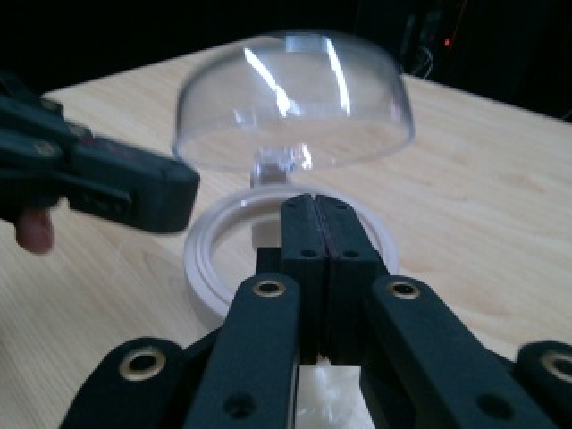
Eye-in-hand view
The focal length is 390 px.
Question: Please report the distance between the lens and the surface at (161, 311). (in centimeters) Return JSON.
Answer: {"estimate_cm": 22.9}

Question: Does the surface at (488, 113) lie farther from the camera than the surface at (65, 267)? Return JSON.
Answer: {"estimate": true}

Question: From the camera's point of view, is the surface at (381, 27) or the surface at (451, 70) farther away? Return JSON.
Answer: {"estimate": "surface at (451, 70)"}

